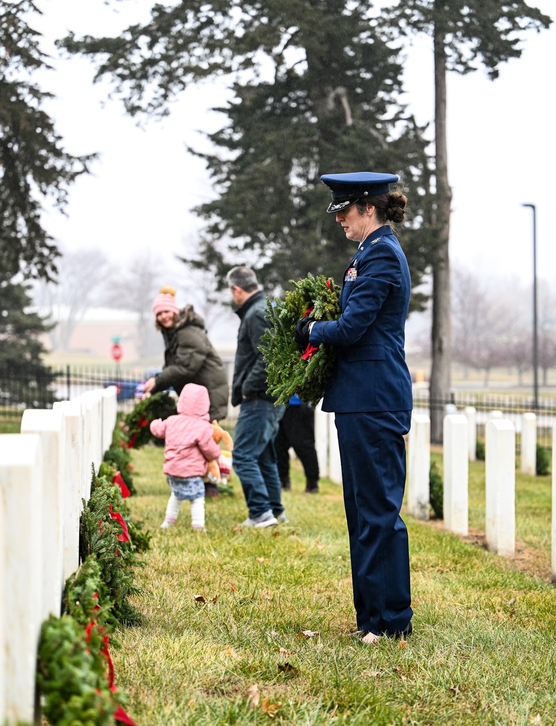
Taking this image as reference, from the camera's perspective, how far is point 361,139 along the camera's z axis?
1920 cm

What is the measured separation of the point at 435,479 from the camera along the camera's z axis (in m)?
8.26

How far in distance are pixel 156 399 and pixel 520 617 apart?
459 cm

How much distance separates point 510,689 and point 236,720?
3.75 ft

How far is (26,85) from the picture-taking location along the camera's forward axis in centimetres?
1769

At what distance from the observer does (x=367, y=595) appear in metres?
3.70

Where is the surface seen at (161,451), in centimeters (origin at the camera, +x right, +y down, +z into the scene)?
(-229, 173, 1566)

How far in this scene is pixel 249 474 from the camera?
668cm

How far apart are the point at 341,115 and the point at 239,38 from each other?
143 inches

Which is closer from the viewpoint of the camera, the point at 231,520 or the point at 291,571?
the point at 291,571

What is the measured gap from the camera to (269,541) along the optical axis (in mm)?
5965

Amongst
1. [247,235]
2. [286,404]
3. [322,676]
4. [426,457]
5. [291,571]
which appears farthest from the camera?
[247,235]

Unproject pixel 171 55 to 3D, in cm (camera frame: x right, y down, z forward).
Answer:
(-266, -770, 1989)

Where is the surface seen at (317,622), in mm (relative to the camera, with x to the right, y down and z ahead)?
(198, 1294, 3969)

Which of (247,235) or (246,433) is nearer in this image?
(246,433)

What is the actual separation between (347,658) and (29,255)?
17443 millimetres

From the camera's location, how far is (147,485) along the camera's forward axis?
995 cm

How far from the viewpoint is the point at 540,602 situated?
4.64 meters

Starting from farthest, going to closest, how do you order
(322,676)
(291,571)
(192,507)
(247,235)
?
1. (247,235)
2. (192,507)
3. (291,571)
4. (322,676)

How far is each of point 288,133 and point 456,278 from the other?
59710 millimetres

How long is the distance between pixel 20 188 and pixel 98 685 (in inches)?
724

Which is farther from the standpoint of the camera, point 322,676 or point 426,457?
point 426,457

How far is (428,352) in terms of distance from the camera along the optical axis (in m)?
70.8
